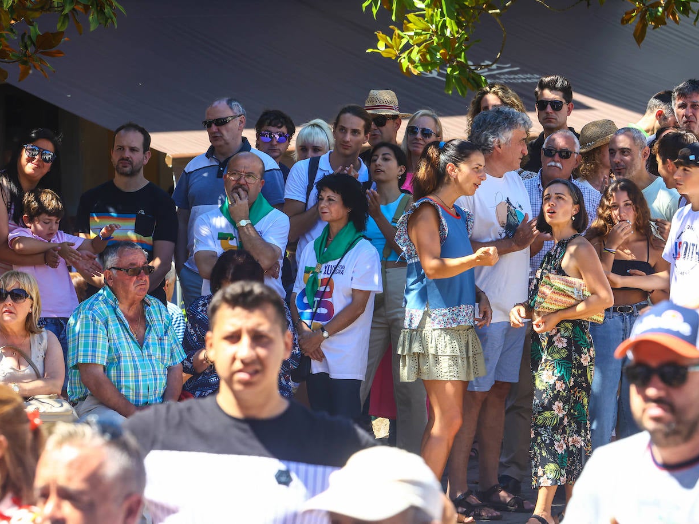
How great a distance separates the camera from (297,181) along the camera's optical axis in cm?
1140

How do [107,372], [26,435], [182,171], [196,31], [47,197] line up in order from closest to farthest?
[26,435]
[107,372]
[47,197]
[182,171]
[196,31]

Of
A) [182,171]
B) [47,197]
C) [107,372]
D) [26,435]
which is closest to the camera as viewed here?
[26,435]

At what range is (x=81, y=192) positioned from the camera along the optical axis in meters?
20.9

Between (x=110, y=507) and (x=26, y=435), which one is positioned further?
(x=26, y=435)

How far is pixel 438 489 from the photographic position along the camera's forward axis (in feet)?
15.2

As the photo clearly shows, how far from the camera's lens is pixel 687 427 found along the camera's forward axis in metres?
4.26

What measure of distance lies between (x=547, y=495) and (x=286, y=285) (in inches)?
118

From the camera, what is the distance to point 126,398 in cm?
891

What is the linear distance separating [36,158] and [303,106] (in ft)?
14.2

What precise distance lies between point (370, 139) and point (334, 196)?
2377 millimetres

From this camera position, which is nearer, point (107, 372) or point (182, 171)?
point (107, 372)

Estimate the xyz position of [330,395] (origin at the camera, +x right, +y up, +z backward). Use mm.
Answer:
(-101, -715, -10132)

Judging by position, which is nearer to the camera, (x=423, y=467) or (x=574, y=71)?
(x=423, y=467)

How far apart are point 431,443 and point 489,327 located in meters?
1.04

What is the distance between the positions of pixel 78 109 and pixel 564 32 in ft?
15.6

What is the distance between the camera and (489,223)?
9.96m

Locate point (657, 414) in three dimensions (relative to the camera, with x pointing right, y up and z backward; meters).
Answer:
(0.69, -0.34, -4.25)

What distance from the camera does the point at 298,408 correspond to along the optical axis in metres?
5.30

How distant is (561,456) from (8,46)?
4.09 meters

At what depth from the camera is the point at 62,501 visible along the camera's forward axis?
4429 mm

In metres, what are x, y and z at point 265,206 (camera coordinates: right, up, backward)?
(-0.47, 0.31, -10.67)

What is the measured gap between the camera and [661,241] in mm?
9980
